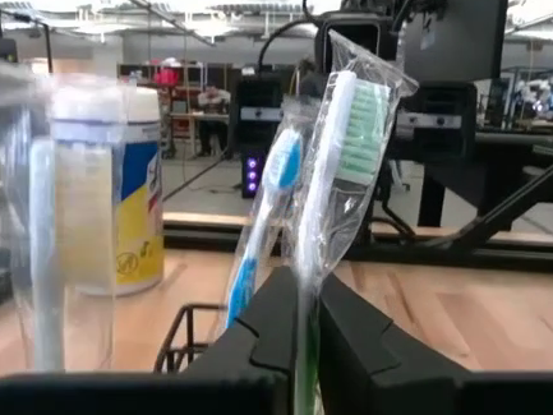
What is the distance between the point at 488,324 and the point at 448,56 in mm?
827

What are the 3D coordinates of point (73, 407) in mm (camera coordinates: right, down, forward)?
(-17, 17, 34)

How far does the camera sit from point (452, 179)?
112.5 cm

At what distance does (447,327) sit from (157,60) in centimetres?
499.0

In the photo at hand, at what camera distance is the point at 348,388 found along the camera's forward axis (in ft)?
0.226

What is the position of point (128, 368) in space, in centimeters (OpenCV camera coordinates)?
(-11.8, 12.8, 32.1)

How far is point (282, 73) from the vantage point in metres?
0.333

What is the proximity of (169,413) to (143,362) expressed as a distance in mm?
329

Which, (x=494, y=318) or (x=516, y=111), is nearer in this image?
(x=494, y=318)

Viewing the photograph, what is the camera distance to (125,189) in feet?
1.349

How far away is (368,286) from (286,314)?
433 mm

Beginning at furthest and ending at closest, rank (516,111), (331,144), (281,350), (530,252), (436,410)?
(516,111)
(530,252)
(331,144)
(281,350)
(436,410)

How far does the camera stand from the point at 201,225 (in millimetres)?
624

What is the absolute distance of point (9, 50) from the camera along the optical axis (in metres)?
3.694

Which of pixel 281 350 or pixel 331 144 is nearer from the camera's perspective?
pixel 281 350

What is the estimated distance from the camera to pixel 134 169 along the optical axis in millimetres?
414

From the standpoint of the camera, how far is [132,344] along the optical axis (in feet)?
1.157

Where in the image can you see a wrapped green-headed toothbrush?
[346,133]
